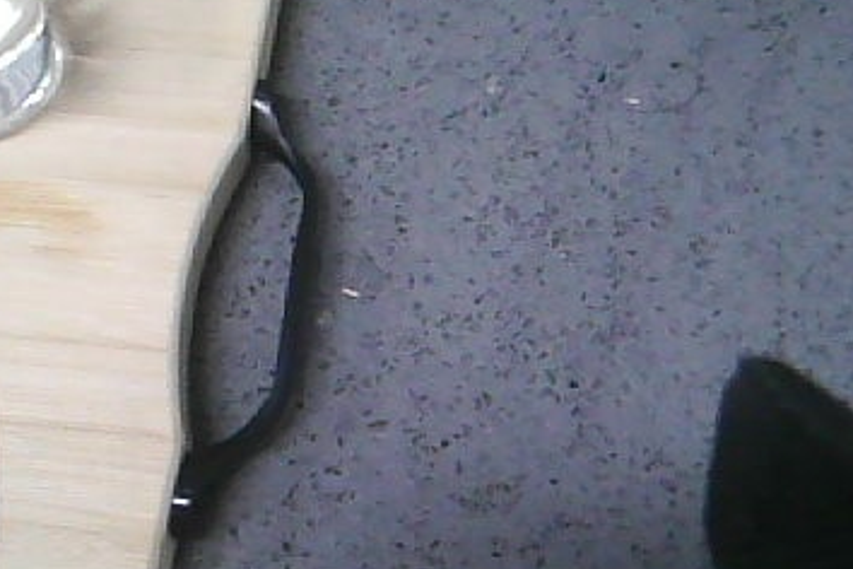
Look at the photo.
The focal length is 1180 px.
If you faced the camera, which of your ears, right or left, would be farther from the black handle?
left
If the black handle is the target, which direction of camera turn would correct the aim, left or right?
left
